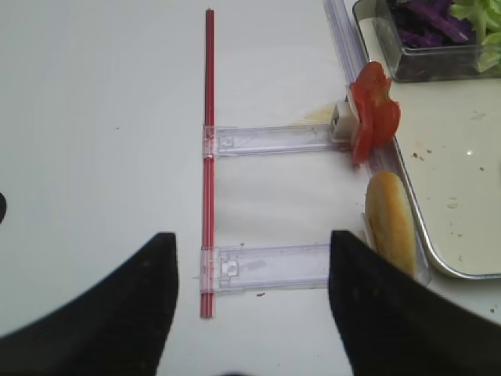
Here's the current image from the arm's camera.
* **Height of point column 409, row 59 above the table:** 3.4 cm
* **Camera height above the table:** 32.6 cm
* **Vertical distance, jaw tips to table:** 20.8 cm
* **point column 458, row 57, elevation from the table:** 3.4 cm
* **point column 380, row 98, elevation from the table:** 4.6 cm
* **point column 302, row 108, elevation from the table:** 0.0 cm
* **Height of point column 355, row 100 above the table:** 4.8 cm
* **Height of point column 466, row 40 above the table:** 3.7 cm
